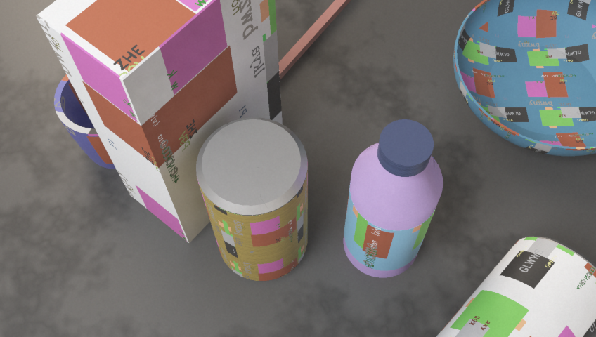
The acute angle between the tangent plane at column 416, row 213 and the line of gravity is 27 deg.
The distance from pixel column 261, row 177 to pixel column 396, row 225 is 3.4 inches.
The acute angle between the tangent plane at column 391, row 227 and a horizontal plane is 90 deg.
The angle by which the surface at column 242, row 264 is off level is 90 deg.
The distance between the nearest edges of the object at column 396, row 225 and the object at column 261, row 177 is 1.0 inches.
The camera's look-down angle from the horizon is 61 deg.
